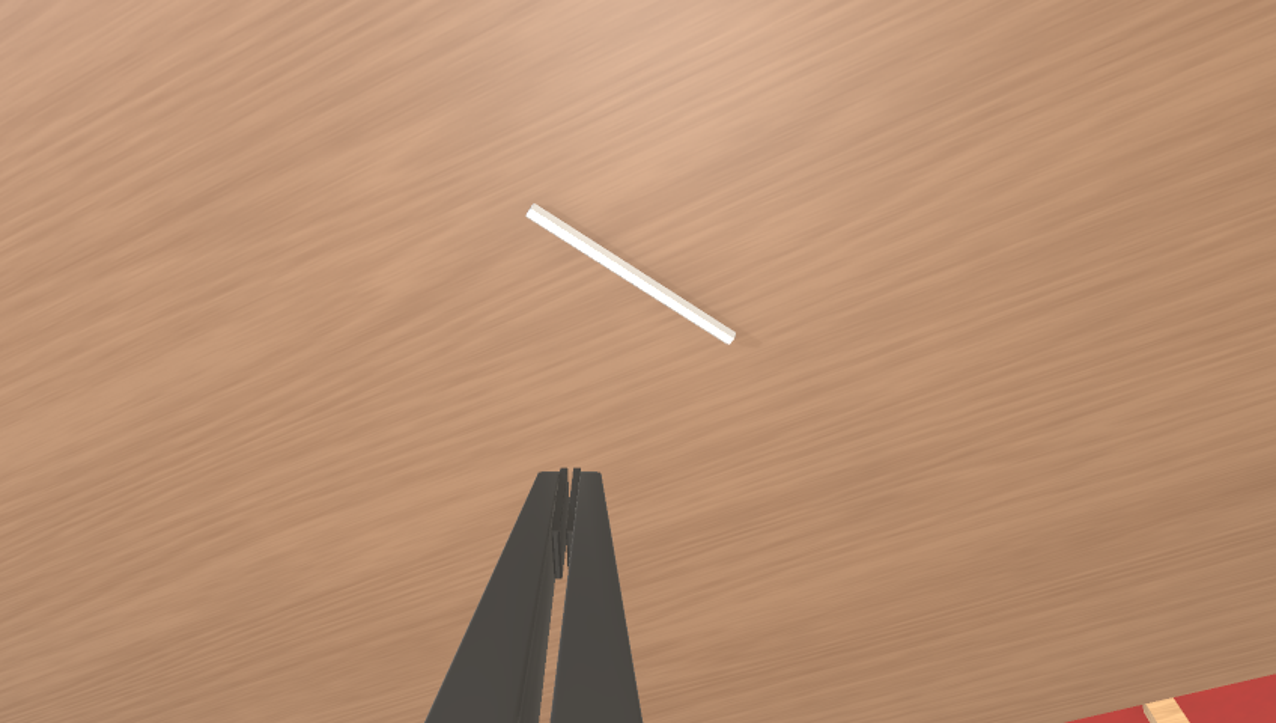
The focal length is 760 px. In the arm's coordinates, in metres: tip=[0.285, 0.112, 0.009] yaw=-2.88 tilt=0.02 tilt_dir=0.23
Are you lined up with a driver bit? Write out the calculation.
Driver bit: at (629, 273)
Going straight down, the gripper lands at: (607, 245)
Offset right in the picture ≈ 0.007 m
Offset up in the picture ≈ -0.006 m
Picture right, in the arm's axes = (cos(yaw), sin(yaw)) = (cos(-2.88), sin(-2.88)) = (-0.966, -0.259)
Picture up, in the arm's axes = (-sin(yaw), cos(yaw)) = (0.259, -0.966)
Move = offset right · picture right + offset up · picture up = 0.007 · (-0.966, -0.259) + (-0.006) · (0.259, -0.966) = (-0.008, 0.004) m
New position = tip + move = (0.285, 0.112) + (-0.008, 0.004) = (0.277, 0.116) m
Length of the move = √((-0.008)² + 0.004²) = 0.009 m
Lined up (within 0.02 m)? 0.009 < 0.02, so yes
